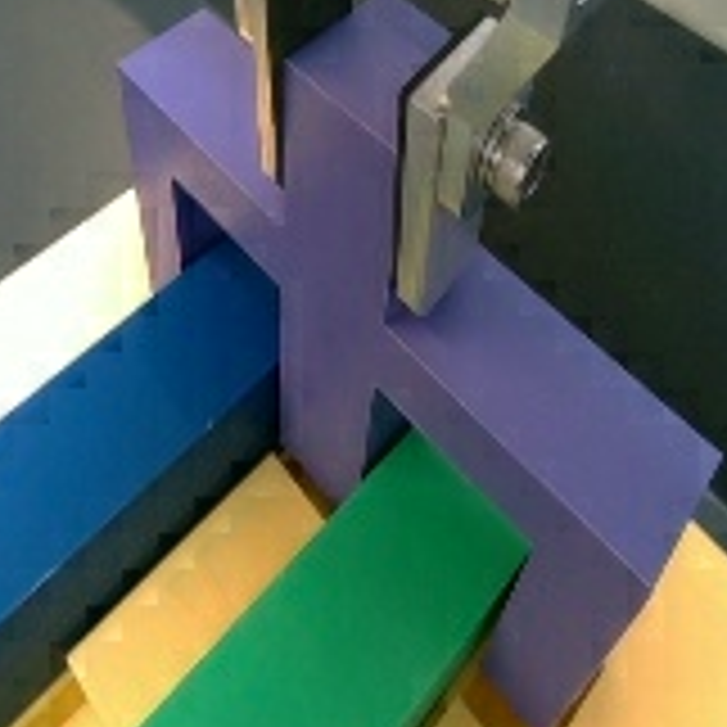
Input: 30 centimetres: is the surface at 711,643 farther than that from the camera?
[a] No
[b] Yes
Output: [a] No
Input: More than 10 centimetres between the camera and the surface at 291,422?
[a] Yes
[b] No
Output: [a] Yes
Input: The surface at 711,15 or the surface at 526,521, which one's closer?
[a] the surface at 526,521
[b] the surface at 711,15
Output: [b] the surface at 711,15
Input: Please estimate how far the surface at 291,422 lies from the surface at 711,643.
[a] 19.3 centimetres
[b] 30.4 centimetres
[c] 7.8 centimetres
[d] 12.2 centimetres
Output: [d] 12.2 centimetres
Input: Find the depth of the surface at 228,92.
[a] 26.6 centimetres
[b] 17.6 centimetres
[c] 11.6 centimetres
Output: [b] 17.6 centimetres
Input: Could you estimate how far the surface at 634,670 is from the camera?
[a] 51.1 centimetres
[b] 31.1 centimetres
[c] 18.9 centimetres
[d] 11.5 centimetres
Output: [c] 18.9 centimetres
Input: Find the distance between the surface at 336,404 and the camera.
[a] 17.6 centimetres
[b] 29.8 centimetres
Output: [a] 17.6 centimetres
